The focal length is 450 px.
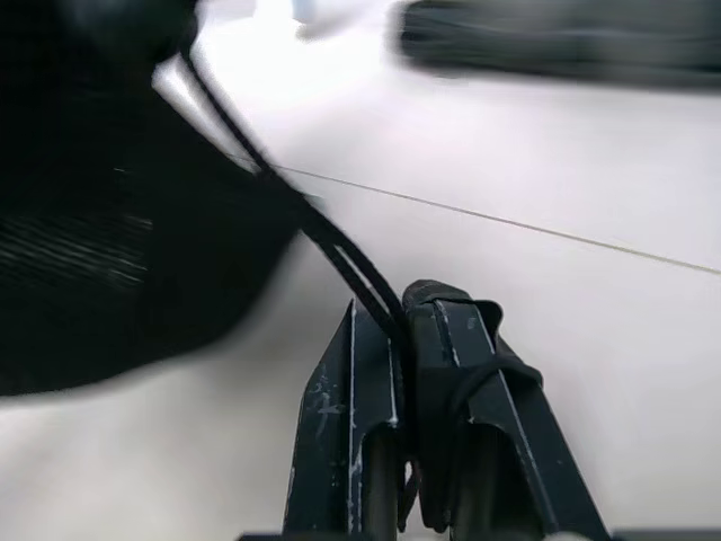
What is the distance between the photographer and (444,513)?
2.61 inches

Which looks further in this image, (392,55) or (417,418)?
(392,55)

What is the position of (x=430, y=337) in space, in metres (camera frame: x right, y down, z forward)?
(0.012, 0.010, 0.068)

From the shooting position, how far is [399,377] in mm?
65

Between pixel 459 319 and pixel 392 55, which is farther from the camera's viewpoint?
pixel 392 55

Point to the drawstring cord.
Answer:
(338, 255)

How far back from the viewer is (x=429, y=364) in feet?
0.211

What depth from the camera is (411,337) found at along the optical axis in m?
0.070

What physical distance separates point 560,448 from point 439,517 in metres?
0.022

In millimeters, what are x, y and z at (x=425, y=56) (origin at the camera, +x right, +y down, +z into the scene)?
(52, -161, 332)

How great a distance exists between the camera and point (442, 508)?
0.066m

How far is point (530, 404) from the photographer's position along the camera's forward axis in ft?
0.202

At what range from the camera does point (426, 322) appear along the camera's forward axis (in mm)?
71

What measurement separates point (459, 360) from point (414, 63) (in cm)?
33.6

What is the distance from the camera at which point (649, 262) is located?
179 millimetres

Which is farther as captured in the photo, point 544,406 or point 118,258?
point 118,258

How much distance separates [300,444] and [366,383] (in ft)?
0.040
